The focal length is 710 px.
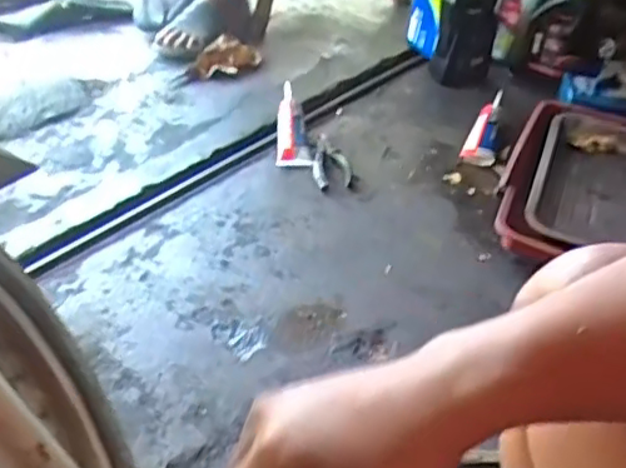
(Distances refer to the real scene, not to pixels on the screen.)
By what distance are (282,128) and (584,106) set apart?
1.849 feet

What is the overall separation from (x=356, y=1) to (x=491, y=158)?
738 mm

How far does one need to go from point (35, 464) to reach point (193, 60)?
1.178 metres

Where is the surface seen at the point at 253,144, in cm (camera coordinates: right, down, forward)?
(-10.9, -16.4, 130.3)

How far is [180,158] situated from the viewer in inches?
49.37

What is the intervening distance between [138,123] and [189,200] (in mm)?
261

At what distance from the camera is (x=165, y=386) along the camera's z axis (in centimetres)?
87.8

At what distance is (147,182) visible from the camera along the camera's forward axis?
120.8 cm

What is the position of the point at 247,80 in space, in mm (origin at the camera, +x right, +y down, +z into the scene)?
(-135, -315, 1457)

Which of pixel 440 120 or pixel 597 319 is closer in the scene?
pixel 597 319

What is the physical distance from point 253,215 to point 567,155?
0.567m

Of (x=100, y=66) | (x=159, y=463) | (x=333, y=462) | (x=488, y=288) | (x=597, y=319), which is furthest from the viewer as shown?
(x=100, y=66)

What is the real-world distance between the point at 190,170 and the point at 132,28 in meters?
0.563

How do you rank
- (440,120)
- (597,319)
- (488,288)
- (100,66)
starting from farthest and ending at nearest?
(100,66)
(440,120)
(488,288)
(597,319)

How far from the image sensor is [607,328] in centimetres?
32.8

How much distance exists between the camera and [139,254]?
106.4cm

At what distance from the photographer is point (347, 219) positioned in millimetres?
1138

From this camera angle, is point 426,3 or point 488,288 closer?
point 488,288

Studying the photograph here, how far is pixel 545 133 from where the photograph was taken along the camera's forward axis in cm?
127.6

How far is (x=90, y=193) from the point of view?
118.3 centimetres

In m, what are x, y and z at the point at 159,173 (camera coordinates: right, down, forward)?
(-0.266, -0.105, 1.229)

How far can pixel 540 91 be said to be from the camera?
63.42 inches

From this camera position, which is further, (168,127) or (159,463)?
(168,127)
